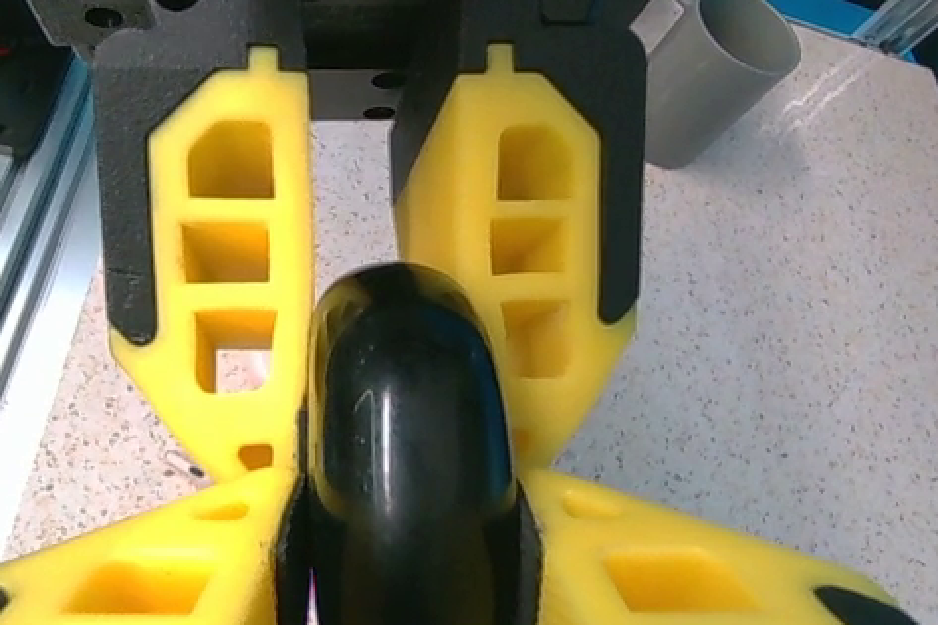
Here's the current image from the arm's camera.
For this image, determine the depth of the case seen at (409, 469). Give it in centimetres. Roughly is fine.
about 8 centimetres
